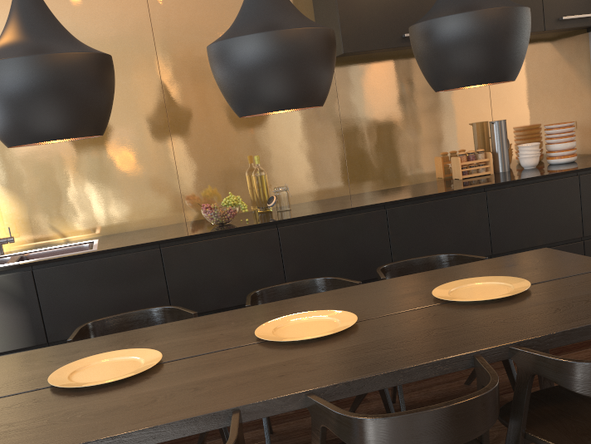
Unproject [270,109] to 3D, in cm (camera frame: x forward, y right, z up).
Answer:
(227, -8, 34)

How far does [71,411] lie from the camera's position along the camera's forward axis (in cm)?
202

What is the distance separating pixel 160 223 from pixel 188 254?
2.35 ft

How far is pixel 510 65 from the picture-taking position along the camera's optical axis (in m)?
2.42

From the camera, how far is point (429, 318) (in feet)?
7.90

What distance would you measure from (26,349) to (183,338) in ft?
4.90

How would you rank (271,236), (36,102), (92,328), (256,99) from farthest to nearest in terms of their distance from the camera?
(271,236), (92,328), (256,99), (36,102)

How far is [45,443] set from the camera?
182 centimetres

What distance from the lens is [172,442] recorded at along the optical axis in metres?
3.42

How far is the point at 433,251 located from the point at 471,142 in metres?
1.11

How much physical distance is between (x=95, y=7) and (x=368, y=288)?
2.47 m

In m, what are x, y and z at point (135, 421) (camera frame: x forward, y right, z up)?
(1.87, -0.41, -0.51)

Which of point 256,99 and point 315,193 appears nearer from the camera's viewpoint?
point 256,99

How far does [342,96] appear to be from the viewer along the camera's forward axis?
4726 mm

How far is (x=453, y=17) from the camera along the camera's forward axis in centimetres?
236

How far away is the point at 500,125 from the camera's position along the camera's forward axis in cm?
482

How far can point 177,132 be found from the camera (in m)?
4.50

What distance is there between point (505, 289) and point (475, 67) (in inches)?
31.6

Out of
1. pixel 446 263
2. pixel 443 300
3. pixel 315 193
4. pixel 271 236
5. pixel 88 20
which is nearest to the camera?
pixel 443 300

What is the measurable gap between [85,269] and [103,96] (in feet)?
5.77

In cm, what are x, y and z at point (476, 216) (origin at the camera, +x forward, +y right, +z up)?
(425, 105, 3)

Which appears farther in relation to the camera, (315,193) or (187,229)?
(315,193)

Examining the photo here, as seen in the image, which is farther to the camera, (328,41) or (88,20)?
(88,20)
